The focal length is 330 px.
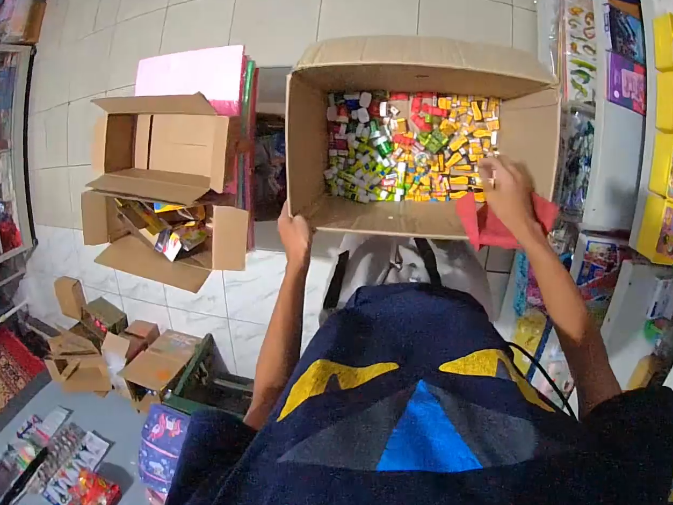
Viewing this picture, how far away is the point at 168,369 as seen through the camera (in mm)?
1373

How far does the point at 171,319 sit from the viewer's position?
5.478 ft

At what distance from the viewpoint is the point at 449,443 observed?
0.690 feet

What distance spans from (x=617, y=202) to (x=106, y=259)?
1.574 m

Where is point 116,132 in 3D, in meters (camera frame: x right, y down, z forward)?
(-0.735, -0.381, 0.861)

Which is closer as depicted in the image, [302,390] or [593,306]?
[302,390]

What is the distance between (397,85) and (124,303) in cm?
187.7

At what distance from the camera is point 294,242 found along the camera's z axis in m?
0.555

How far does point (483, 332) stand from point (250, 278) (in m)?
1.240

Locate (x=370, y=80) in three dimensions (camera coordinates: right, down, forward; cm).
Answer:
(6.5, -35.9, 62.3)

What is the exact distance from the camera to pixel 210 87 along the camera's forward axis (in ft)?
2.587

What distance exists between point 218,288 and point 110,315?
0.809 meters

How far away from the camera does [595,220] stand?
0.789 m

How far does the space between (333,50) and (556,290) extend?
53.1cm

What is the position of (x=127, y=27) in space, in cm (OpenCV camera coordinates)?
(-117.8, -119.0, 120.7)

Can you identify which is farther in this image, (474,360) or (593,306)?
(593,306)

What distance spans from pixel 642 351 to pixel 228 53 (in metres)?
1.474

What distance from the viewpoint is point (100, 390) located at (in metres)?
1.415

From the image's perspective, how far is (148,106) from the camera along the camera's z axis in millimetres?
822

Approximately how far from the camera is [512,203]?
1.512 ft
